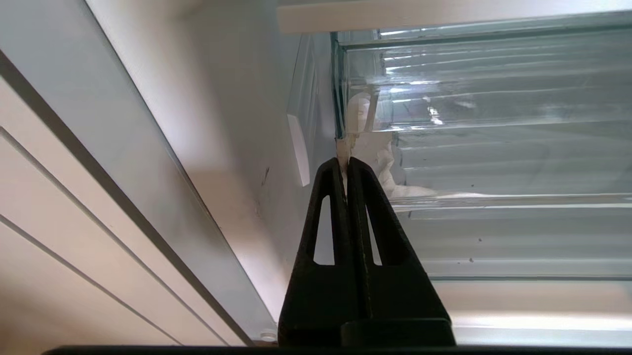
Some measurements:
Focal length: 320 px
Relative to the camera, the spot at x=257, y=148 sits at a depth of 5in.
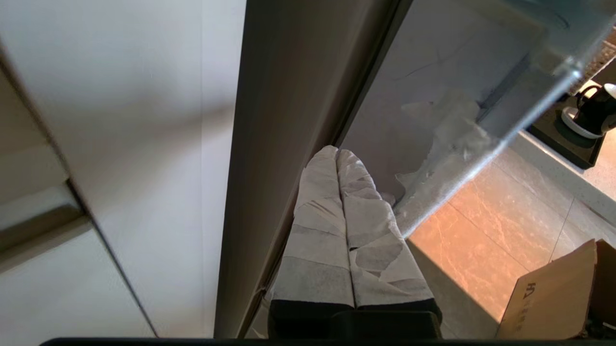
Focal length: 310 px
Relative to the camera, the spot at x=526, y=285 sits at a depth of 51in.
